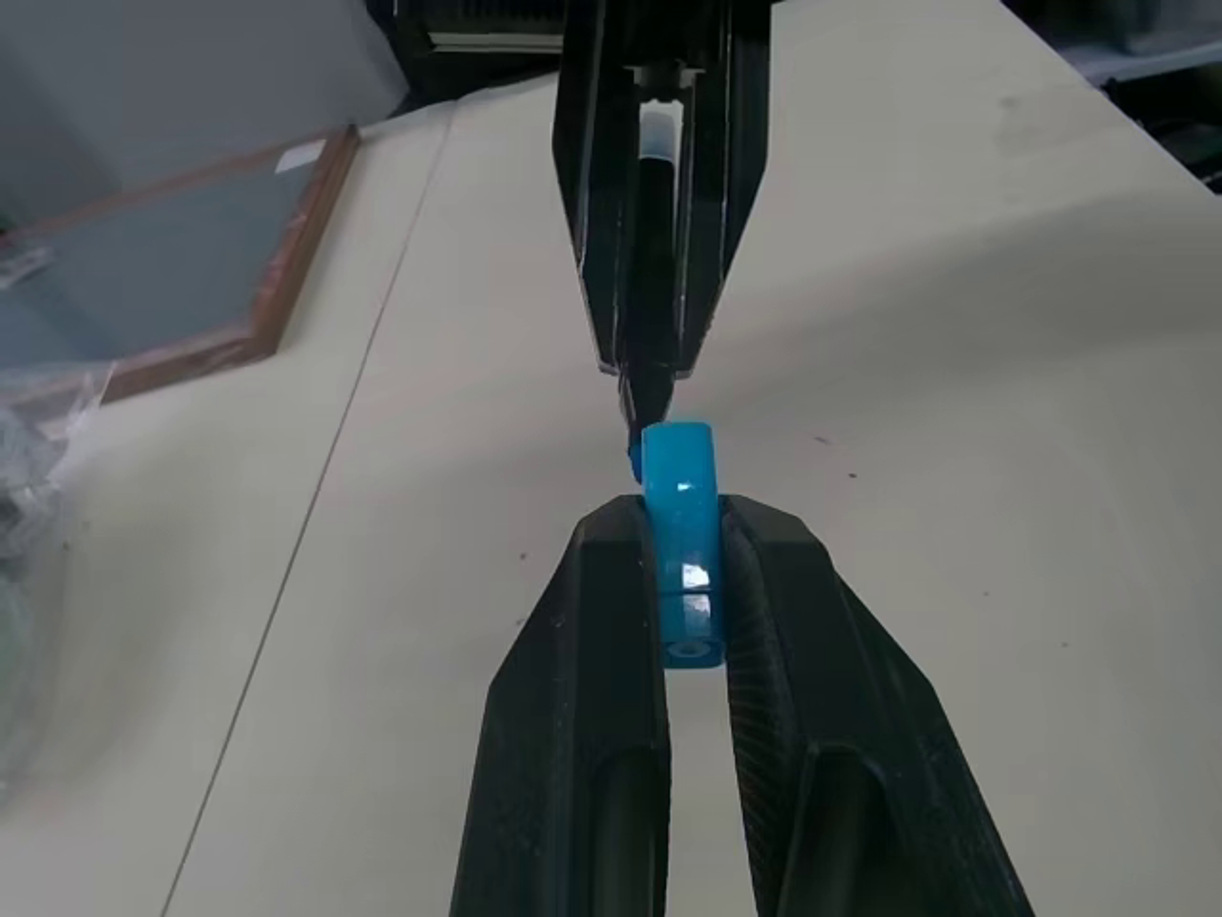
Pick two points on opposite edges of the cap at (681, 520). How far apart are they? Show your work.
Physical span ≈ 3.1 cm
Endpoints: (676, 423), (691, 667)
Span in pixels = √((691 - 676)² + (667 - 423)²) = 244 px
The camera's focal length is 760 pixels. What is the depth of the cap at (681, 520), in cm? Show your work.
Depth = focal length × physical span / span in pixels = 760 × 3.1 / 244 = 9.7 cm
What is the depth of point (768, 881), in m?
0.07
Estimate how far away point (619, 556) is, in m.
0.08
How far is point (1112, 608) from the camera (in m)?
0.20
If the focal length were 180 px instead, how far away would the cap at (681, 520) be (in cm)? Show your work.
Depth = focal length × physical span / span in pixels = 180 × 3.1 / 244 = 2.3 cm
